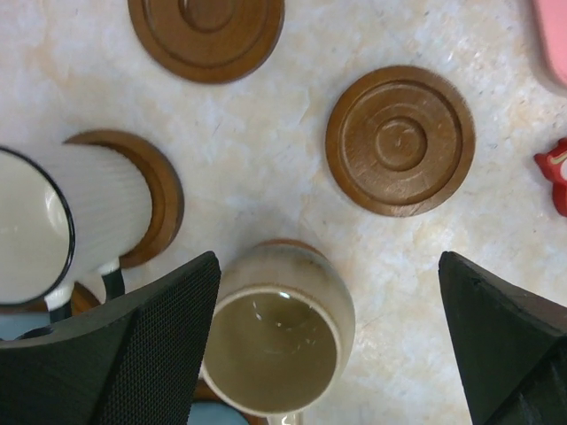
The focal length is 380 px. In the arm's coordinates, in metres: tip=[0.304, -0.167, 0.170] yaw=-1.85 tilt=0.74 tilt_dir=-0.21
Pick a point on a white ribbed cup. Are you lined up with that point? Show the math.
White ribbed cup: pixel (52, 194)
Spot straight below the gripper: (341, 212)
Error right in the picture ≈ -0.161 m
Error up in the picture ≈ 0.020 m
Picture right, in the arm's axes = (cos(yaw), sin(yaw)) = (cos(-1.85), sin(-1.85)) = (-0.276, -0.961)
Picture up, in the arm's axes = (-sin(yaw), cos(yaw)) = (0.961, -0.276)
Move = error right × picture right + error up × picture up = -0.161 × (-0.276, -0.961) + 0.020 × (0.961, -0.276) = (0.064, 0.149) m
New position = tip + move = (0.304, -0.167) + (0.064, 0.149) = (0.368, -0.018) m
Length of the move = √(0.064² + 0.149²) = 0.162 m
Lined up (within 0.02 m)? 0.162 ≥ 0.02, so no
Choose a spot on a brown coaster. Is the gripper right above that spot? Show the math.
Brown coaster: pixel (399, 136)
Spot straight below the gripper: (341, 212)
Error right in the picture ≈ 0.043 m
Error up in the picture ≈ 0.058 m
Picture right, in the arm's axes = (cos(yaw), sin(yaw)) = (cos(-1.85), sin(-1.85)) = (-0.276, -0.961)
Picture up, in the arm's axes = (-sin(yaw), cos(yaw)) = (0.961, -0.276)
Move = error right × picture right + error up × picture up = 0.043 × (-0.276, -0.961) + 0.058 × (0.961, -0.276) = (0.044, -0.057) m
New position = tip + move = (0.304, -0.167) + (0.044, -0.057) = (0.348, -0.224) m
Length of the move = √(0.044² + (-0.057)²) = 0.072 m
Lined up (within 0.02 m)? 0.072 ≥ 0.02, so no
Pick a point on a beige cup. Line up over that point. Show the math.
Beige cup: pixel (282, 328)
Spot straight below the gripper: (341, 212)
Error right in the picture ≈ -0.048 m
Error up in the picture ≈ -0.095 m
Picture right, in the arm's axes = (cos(yaw), sin(yaw)) = (cos(-1.85), sin(-1.85)) = (-0.276, -0.961)
Picture up, in the arm's axes = (-sin(yaw), cos(yaw)) = (0.961, -0.276)
Move = error right × picture right + error up × picture up = -0.048 × (-0.276, -0.961) + (-0.095) × (0.961, -0.276) = (-0.078, 0.072) m
New position = tip + move = (0.304, -0.167) + (-0.078, 0.072) = (0.226, -0.095) m
Length of the move = √((-0.078)² + 0.072²) = 0.106 m
Lined up to begin with (within 0.02 m)? 0.106 ≥ 0.02, so no
